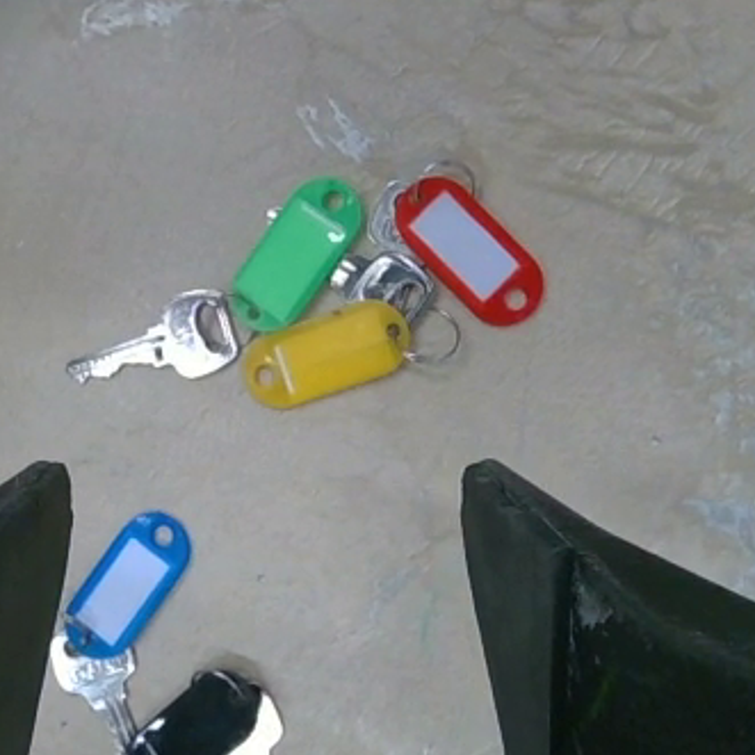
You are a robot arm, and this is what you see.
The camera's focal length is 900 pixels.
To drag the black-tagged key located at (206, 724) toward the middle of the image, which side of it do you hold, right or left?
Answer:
Right.
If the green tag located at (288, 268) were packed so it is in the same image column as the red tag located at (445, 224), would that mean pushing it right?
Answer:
Yes.
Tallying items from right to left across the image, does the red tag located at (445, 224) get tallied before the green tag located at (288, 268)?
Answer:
Yes.
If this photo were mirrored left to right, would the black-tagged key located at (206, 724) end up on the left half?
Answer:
No.
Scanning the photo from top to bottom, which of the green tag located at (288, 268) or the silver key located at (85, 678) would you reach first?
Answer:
The green tag.
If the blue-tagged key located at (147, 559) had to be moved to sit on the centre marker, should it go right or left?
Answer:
Right.
